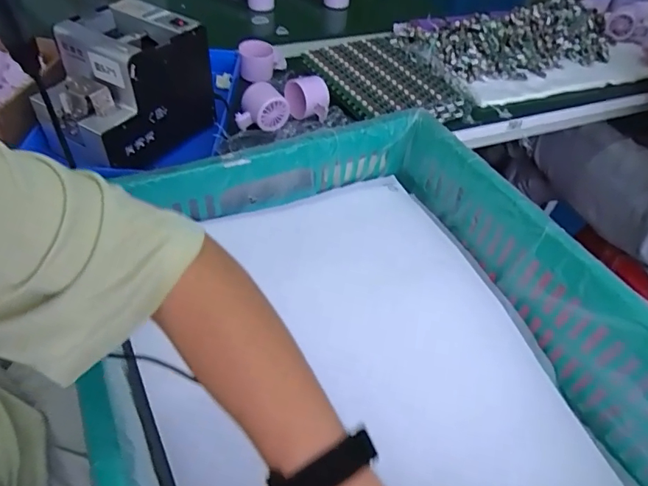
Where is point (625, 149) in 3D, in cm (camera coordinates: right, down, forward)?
(57.9, -18.0, 90.5)

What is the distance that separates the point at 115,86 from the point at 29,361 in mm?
336

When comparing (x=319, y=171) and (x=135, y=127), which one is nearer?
(x=135, y=127)

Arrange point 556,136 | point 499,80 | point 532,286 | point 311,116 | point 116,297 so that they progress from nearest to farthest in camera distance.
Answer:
point 116,297 → point 532,286 → point 311,116 → point 499,80 → point 556,136

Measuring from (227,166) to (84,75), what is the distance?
0.20 m

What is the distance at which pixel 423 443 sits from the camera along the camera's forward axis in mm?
512

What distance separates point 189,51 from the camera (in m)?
0.57

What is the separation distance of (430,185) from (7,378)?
1.876 ft

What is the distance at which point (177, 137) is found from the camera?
61.2 cm

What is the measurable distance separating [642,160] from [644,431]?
0.62m

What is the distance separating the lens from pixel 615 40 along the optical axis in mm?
963

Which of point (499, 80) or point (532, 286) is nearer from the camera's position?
point (532, 286)

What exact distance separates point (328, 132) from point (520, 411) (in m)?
0.39

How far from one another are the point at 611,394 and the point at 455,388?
153 mm

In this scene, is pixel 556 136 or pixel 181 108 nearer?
pixel 181 108

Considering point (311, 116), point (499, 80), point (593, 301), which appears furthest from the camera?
point (499, 80)

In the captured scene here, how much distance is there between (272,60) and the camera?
761mm

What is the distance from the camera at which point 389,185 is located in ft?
2.19

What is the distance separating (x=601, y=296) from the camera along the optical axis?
0.46 metres

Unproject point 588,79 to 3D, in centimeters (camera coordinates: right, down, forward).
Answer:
(47.5, -29.3, 84.6)

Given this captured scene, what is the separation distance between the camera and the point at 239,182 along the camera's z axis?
0.56 metres

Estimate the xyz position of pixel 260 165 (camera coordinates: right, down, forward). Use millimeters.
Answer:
(-77, -93, 567)

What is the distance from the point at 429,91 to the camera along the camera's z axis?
28.48 inches
